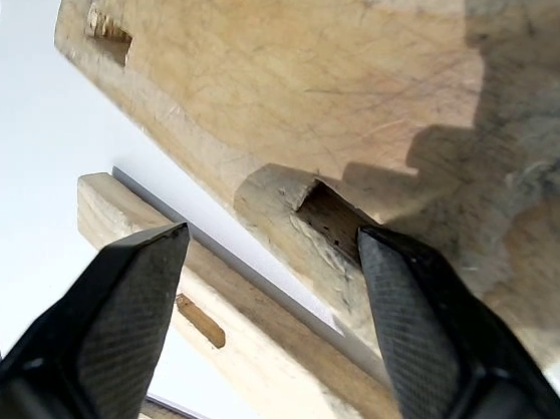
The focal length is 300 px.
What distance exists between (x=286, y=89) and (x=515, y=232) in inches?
2.85

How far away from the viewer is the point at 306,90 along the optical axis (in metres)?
0.092

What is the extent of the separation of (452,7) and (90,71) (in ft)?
0.496

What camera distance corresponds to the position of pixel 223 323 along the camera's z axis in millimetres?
133

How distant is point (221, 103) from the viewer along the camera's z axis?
0.358 ft

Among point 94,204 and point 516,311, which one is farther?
point 94,204

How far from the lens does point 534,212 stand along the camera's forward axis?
0.069 meters

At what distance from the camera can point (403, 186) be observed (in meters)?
0.083

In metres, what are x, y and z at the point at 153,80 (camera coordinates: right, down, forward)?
(-0.051, -0.052, 0.125)

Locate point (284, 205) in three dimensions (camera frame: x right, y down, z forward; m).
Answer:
(0.002, -0.001, 0.101)

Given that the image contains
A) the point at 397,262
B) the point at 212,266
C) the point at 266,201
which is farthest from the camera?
the point at 212,266

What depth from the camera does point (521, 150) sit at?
71mm

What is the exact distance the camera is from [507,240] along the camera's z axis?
7.2 centimetres

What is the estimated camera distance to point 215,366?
0.461 feet

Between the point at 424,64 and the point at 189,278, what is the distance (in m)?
0.123

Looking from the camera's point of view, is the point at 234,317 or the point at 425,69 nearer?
the point at 425,69

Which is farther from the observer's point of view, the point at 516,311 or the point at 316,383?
the point at 316,383

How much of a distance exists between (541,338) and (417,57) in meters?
0.076

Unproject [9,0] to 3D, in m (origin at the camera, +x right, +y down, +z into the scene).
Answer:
(-0.198, -0.154, 0.223)

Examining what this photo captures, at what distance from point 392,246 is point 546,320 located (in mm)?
40

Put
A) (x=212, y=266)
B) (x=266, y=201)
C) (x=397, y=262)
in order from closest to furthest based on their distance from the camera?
(x=397, y=262), (x=266, y=201), (x=212, y=266)

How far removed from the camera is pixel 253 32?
0.322 ft

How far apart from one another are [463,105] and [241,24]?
71 mm
